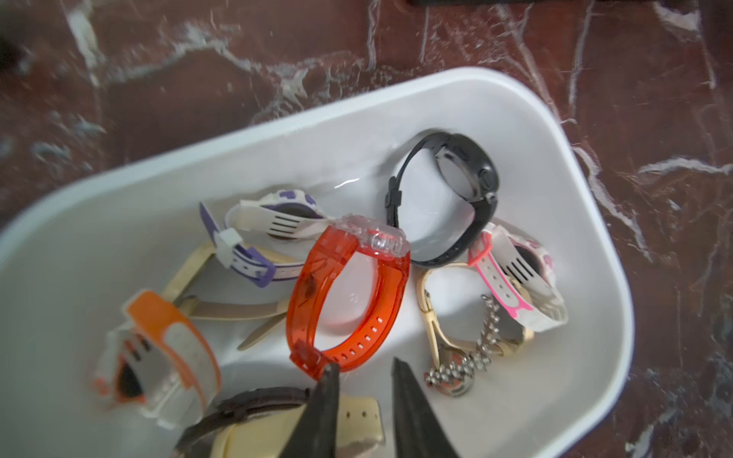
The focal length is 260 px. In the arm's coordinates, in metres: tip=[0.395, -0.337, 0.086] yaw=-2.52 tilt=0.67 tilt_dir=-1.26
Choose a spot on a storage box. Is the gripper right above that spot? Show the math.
Storage box: pixel (547, 131)
Where the gripper would land: (343, 338)
Error right in the image ~ 0.096 m
Error up in the image ~ 0.102 m
Image right, in the arm's axes = (cos(yaw), sin(yaw)) = (cos(-2.52), sin(-2.52)) = (-0.813, -0.582)
Image up, in the arm's axes = (-sin(yaw), cos(yaw)) = (0.582, -0.813)
Move = error right * image right + error up * image up = 0.096 * (-0.813, -0.582) + 0.102 * (0.582, -0.813) = (-0.019, -0.139) m
Goal = tip + move = (0.395, -0.337) + (-0.019, -0.139) = (0.376, -0.476) m
Length of the move = sqrt((-0.019)**2 + (-0.139)**2) = 0.140 m
Lined up (within 0.02 m)? 0.140 >= 0.02, so no
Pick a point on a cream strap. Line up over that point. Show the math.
Cream strap: pixel (357, 421)
Where the gripper would land: (343, 338)
Error right in the image ~ 0.000 m
Error up in the image ~ -0.024 m
Image right, in the arm's axes = (cos(yaw), sin(yaw)) = (cos(-2.52), sin(-2.52)) = (-0.813, -0.582)
Image up, in the arm's axes = (-sin(yaw), cos(yaw)) = (0.582, -0.813)
Move = error right * image right + error up * image up = 0.000 * (-0.813, -0.582) + (-0.024) * (0.582, -0.813) = (-0.014, 0.020) m
Goal = tip + move = (0.395, -0.337) + (-0.014, 0.020) = (0.381, -0.317) m
Length of the move = sqrt((-0.014)**2 + 0.020**2) = 0.024 m
Lined up before the move (within 0.02 m)? 0.024 >= 0.02, so no
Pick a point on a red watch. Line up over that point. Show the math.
Red watch: pixel (306, 292)
Where the gripper would land: (343, 338)
Error right in the image ~ -0.022 m
Error up in the image ~ 0.026 m
Image right, in the arm's axes = (cos(yaw), sin(yaw)) = (cos(-2.52), sin(-2.52)) = (-0.813, -0.582)
Image up, in the arm's axes = (-sin(yaw), cos(yaw)) = (0.582, -0.813)
Move = error right * image right + error up * image up = -0.022 * (-0.813, -0.582) + 0.026 * (0.582, -0.813) = (0.033, -0.008) m
Goal = tip + move = (0.395, -0.337) + (0.033, -0.008) = (0.428, -0.345) m
Length of the move = sqrt(0.033**2 + (-0.008)**2) = 0.034 m
Lined up before the move (within 0.02 m)? 0.034 >= 0.02, so no
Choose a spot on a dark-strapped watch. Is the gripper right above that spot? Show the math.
Dark-strapped watch: pixel (253, 400)
Where the gripper would land: (343, 338)
Error right in the image ~ -0.046 m
Error up in the image ~ -0.025 m
Image right, in the arm's axes = (cos(yaw), sin(yaw)) = (cos(-2.52), sin(-2.52)) = (-0.813, -0.582)
Image up, in the arm's axes = (-sin(yaw), cos(yaw)) = (0.582, -0.813)
Move = error right * image right + error up * image up = -0.046 * (-0.813, -0.582) + (-0.025) * (0.582, -0.813) = (0.023, 0.047) m
Goal = tip + move = (0.395, -0.337) + (0.023, 0.047) = (0.418, -0.290) m
Length of the move = sqrt(0.023**2 + 0.047**2) = 0.052 m
Lined up (within 0.02 m)? 0.052 >= 0.02, so no
